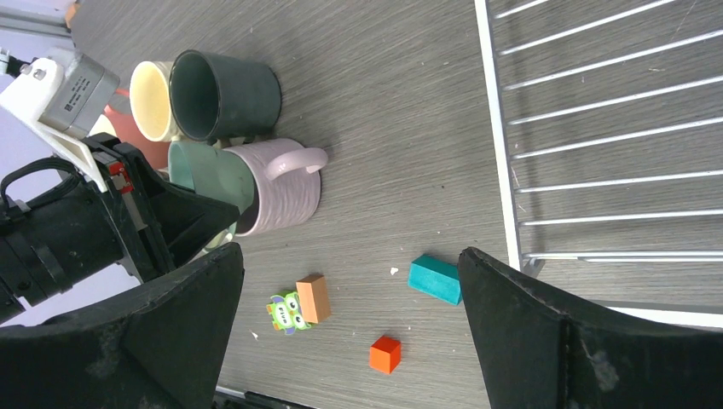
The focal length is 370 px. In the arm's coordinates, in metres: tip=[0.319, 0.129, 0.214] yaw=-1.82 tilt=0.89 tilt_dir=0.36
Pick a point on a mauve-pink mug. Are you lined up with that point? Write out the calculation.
Mauve-pink mug: at (285, 164)
Where the gripper would land if it went straight down: (490, 195)
Offset right in the image ≈ -0.164 m
Offset up in the image ≈ 0.024 m
Image right, in the arm's axes = (cos(yaw), sin(yaw)) = (cos(-1.82), sin(-1.82)) = (-0.247, -0.969)
Image up, in the arm's axes = (-sin(yaw), cos(yaw)) = (0.969, -0.247)
Move = offset right × image right + offset up × image up = -0.164 × (-0.247, -0.969) + 0.024 × (0.969, -0.247) = (0.064, 0.153) m
New position = tip + move = (0.319, 0.129) + (0.064, 0.153) = (0.383, 0.282) m
Distance to move = √(0.064² + 0.153²) = 0.166 m
Lined up (within 0.02 m)? 0.166 ≥ 0.02, so no
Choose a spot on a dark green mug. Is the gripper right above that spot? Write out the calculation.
Dark green mug: at (224, 87)
Where the gripper would land if it went straight down: (490, 195)
Offset right in the image ≈ -0.232 m
Offset up in the image ≈ 0.096 m
Image right, in the arm's axes = (cos(yaw), sin(yaw)) = (cos(-1.82), sin(-1.82)) = (-0.247, -0.969)
Image up, in the arm's axes = (-sin(yaw), cos(yaw)) = (0.969, -0.247)
Move = offset right × image right + offset up × image up = -0.232 × (-0.247, -0.969) + 0.096 × (0.969, -0.247) = (0.150, 0.201) m
New position = tip + move = (0.319, 0.129) + (0.150, 0.201) = (0.469, 0.330) m
Distance to move = √(0.150² + 0.201²) = 0.251 m
Lined up (within 0.02 m)? 0.251 ≥ 0.02, so no
